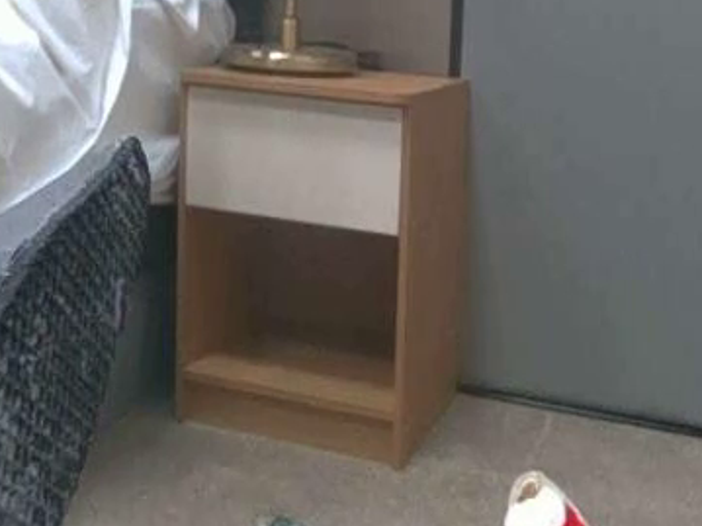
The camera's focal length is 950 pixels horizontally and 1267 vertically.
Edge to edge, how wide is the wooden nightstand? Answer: 0.45 metres.
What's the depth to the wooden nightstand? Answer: 1.34 metres.
